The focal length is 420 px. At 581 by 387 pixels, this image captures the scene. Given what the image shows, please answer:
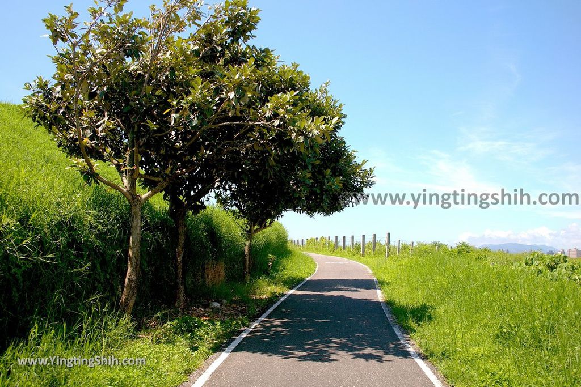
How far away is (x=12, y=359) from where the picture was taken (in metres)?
5.20

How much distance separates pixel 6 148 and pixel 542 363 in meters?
14.0

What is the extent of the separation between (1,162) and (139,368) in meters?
5.65

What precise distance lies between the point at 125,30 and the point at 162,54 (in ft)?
2.58

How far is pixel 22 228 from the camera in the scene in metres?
6.17

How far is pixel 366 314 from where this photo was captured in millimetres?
11219

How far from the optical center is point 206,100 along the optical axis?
7.70 meters

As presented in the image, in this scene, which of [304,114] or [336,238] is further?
[336,238]

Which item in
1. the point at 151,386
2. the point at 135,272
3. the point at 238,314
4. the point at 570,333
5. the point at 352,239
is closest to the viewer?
the point at 151,386

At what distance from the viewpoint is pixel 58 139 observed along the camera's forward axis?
959 cm

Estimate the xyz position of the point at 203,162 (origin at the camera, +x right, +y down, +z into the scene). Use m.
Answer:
(-1.98, -0.71, 9.66)

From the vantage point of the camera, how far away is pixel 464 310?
966 centimetres

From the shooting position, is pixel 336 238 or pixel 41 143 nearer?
pixel 41 143

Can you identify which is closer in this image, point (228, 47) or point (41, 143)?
point (228, 47)

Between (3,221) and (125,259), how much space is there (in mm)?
3219

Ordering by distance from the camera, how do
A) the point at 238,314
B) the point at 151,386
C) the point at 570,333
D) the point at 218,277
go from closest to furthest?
the point at 151,386
the point at 570,333
the point at 238,314
the point at 218,277

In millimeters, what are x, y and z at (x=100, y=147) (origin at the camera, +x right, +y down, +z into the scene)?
(-4014, -969, 8953)

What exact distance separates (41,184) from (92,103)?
251 cm

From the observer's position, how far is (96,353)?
6098 millimetres

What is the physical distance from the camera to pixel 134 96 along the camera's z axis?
8.60 m

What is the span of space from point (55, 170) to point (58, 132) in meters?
2.72

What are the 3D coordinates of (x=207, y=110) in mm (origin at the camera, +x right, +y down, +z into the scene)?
(-1484, -1489, 7582)

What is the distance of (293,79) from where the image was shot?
11.0 m
